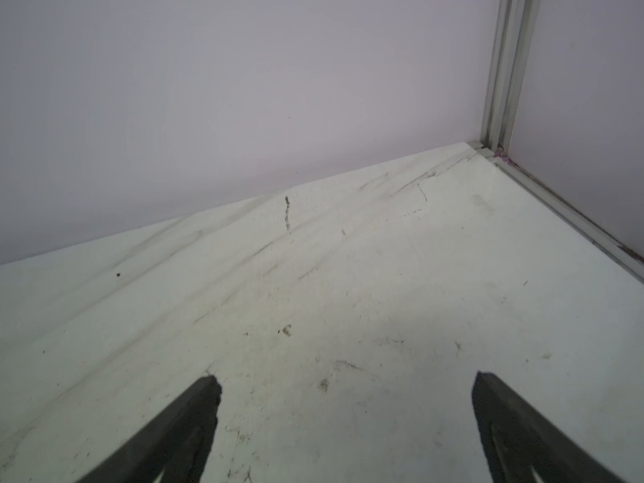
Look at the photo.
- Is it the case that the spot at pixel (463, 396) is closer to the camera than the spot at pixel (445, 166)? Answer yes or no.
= yes
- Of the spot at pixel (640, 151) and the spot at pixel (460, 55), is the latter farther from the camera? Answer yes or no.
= yes
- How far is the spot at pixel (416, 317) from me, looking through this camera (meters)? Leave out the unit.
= 0.216
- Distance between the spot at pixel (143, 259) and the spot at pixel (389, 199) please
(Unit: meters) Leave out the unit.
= 0.312
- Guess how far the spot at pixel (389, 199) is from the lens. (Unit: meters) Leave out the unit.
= 0.329
